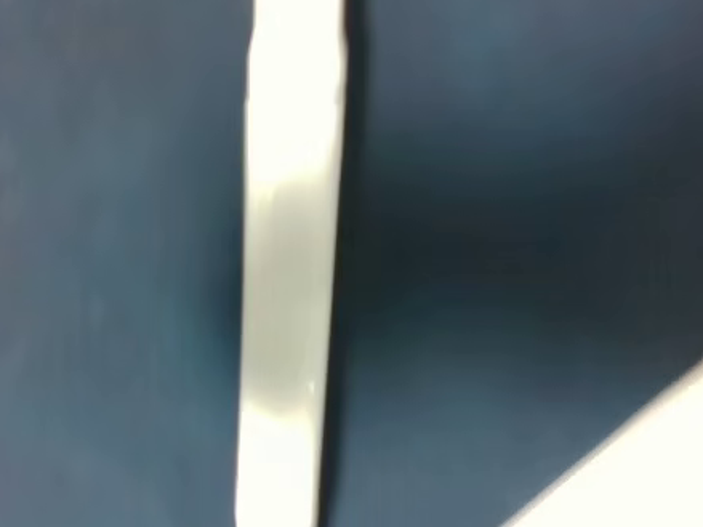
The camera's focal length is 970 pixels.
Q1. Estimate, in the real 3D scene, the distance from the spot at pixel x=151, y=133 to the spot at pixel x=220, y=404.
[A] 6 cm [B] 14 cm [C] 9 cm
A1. [A] 6 cm

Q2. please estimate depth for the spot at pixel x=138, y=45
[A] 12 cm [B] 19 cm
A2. [B] 19 cm

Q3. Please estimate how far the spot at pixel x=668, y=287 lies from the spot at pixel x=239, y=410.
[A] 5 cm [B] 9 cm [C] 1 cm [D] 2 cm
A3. [B] 9 cm

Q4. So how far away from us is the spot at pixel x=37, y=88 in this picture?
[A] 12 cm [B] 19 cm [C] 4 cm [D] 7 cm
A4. [B] 19 cm

